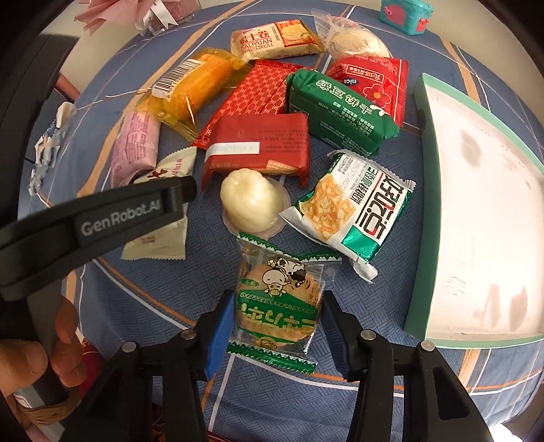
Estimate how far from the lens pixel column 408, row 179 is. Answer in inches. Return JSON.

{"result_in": 5.1}

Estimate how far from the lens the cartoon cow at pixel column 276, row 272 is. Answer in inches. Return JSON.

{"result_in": 4.1}

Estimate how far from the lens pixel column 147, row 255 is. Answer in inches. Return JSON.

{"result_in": 5.3}

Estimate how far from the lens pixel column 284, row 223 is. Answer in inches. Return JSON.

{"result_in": 5.3}

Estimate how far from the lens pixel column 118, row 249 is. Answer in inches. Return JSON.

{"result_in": 6.0}

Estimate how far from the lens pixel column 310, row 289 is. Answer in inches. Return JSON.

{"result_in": 4.1}

